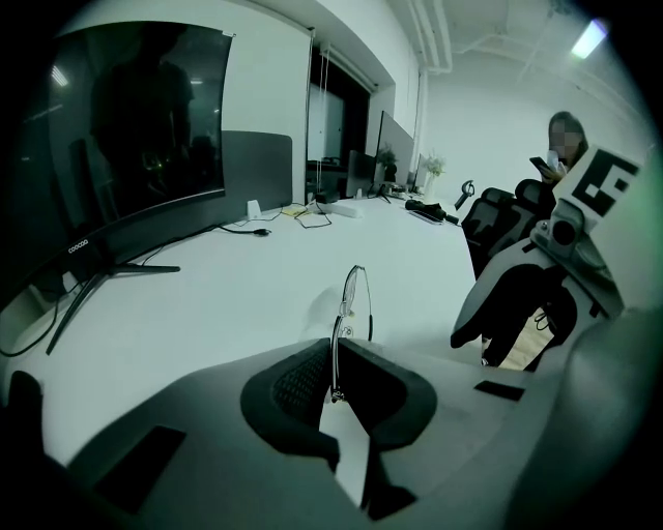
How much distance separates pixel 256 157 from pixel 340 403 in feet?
1.862

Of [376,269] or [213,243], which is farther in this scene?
[213,243]

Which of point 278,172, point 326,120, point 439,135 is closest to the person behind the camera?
point 278,172

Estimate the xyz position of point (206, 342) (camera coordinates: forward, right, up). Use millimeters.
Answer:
(140, -143, -89)

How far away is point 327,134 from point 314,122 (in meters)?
0.195

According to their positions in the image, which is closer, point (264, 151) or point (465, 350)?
point (465, 350)

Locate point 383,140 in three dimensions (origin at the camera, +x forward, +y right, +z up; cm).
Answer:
(68.4, 27.4, 66.4)

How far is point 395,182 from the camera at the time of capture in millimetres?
1041

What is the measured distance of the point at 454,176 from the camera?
1.950 m

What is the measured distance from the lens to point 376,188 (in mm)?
1033

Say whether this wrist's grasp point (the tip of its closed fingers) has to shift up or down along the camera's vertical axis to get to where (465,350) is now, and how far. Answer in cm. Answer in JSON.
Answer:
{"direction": "down", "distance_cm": 5.5}

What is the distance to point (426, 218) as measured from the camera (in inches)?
24.45

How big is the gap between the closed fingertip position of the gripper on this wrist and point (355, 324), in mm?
79

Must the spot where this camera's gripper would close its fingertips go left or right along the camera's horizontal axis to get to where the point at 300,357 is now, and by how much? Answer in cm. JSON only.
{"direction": "left", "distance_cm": 2.5}

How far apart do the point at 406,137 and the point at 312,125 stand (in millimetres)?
694

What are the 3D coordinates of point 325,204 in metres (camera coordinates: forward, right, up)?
(0.561, -0.024, 0.225)

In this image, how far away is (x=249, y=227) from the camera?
0.411m

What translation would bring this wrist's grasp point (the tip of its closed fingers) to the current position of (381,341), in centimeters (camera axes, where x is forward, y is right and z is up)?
(5.6, 4.9, -3.5)

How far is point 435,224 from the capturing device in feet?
1.963

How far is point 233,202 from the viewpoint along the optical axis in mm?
396

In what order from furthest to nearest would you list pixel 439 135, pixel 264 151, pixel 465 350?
pixel 439 135
pixel 264 151
pixel 465 350

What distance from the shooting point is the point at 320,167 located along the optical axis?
0.979 meters

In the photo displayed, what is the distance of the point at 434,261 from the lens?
32.9 cm

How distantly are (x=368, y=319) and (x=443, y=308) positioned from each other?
128 mm

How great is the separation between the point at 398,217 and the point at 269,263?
1.817 ft

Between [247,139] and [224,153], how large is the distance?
0.079 metres

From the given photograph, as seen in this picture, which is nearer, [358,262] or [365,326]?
[365,326]
